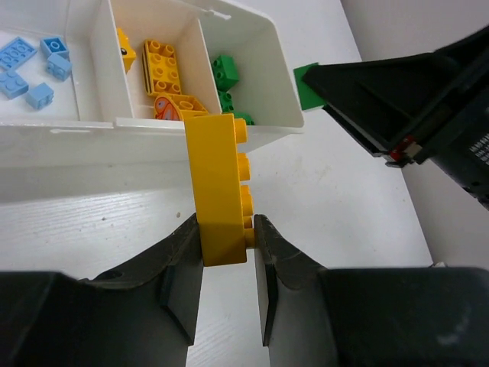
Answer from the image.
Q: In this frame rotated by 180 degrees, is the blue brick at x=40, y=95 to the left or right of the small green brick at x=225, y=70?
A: right
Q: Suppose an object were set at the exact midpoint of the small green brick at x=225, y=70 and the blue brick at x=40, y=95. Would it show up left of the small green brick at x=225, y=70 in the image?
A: yes
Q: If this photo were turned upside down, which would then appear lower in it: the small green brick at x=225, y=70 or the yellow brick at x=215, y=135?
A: the small green brick
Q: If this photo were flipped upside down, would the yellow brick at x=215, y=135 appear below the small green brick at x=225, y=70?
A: no
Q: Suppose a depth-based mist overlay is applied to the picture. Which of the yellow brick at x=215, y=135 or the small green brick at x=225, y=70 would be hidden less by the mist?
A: the yellow brick
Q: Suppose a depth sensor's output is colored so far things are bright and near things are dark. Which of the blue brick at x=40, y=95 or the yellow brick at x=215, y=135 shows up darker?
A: the yellow brick
